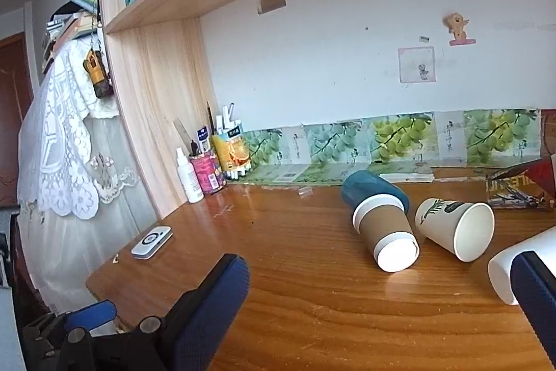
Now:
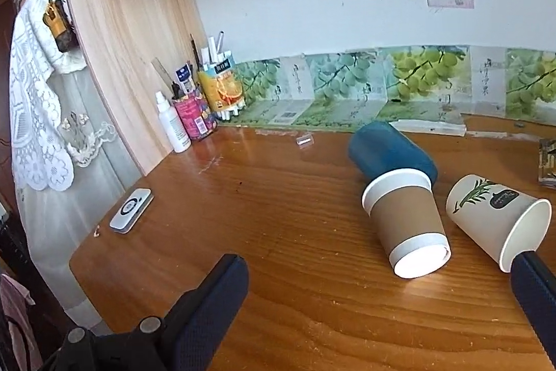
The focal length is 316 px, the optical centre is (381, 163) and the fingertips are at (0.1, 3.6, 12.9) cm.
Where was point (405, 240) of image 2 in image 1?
[381, 239]
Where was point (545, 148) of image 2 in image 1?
[490, 176]
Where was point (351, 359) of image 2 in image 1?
[347, 327]
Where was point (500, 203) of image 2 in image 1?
[451, 209]
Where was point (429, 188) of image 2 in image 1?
[401, 208]
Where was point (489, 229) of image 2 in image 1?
[446, 232]
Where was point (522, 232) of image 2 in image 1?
[467, 226]
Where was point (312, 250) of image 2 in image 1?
[314, 261]
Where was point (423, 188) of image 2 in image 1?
[396, 206]
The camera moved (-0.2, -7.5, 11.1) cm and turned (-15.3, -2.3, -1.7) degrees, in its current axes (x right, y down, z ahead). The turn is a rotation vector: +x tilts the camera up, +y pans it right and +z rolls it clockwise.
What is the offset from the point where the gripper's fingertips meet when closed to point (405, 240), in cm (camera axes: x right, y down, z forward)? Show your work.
In image 1: (381, 239)
Lens distortion: small
With the camera's turn undone = (381, 239) rotated by (15.3, 2.3, 1.7) degrees = (393, 153)
Parallax in y = 153 - 240 = -87 px
Pixels from centre = 153 - 163 = -10 px
Depth = (focal length * move down - pixels from centre * move ahead) / parallax = (316 * (-7.5) - (-10) * 11.1) / (-87) = (-2370 - (-111)) / (-87) = -2259 / (-87) = 26.0 cm
Right of the camera = (x - centre x) * depth / focal length = (405 - 381) * 26.0 / 316 = 2.0 cm
Down from the camera = (y - centre y) * depth / focal length = (240 - 163) * 26.0 / 316 = 6.3 cm
Offset = (right, down, depth) - fingertips = (2.0, 6.3, 26.0) - (0.1, 3.6, 12.9) = (1.9, 2.7, 13.1) cm
Is that point where the fingertips would close? no
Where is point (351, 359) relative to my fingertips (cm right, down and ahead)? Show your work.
In image 1: (347, 327)
Lens distortion: too large to triangulate
Estimated depth: about 22.1 cm
Right of the camera: about -2.4 cm
Down from the camera: about 15.9 cm
Offset = (right, down, depth) - fingertips = (-2.4, 15.9, 22.1) - (0.1, 3.6, 12.9) = (-2.5, 12.3, 9.2) cm
Is that point where the fingertips would close? no
